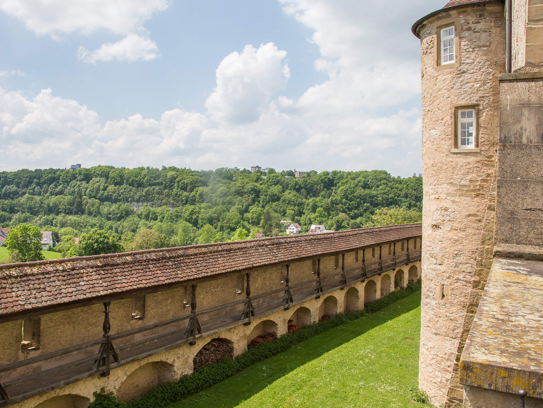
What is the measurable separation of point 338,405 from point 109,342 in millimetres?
7772

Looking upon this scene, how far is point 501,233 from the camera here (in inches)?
211

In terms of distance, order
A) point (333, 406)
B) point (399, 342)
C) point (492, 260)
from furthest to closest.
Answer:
point (399, 342) > point (333, 406) > point (492, 260)

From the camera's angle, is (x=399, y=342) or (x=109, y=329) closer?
(x=109, y=329)

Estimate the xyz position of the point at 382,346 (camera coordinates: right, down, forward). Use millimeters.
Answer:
(5370, 6911, 19770)

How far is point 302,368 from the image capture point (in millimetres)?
16774

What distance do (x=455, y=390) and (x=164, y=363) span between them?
38.3ft

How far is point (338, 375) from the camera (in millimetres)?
16231

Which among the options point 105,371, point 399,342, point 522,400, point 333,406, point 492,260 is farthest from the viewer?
point 399,342

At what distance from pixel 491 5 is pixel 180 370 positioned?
15232 millimetres

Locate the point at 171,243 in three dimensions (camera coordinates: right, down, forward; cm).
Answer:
(-1905, 762, 7845)

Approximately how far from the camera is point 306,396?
14.4m

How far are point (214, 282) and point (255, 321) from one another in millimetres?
2642

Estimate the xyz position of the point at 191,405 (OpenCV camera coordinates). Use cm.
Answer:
(-264, 666, 1351)

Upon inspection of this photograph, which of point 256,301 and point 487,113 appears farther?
point 256,301

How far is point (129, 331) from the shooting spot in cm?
1236

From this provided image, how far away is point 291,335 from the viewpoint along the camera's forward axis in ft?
65.3

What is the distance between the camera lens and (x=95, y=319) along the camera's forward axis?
1268cm

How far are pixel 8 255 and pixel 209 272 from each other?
229ft

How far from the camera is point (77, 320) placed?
12.2 m

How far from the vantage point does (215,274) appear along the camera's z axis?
1530 centimetres

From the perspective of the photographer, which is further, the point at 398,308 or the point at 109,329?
the point at 398,308

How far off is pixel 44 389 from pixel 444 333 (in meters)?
11.4
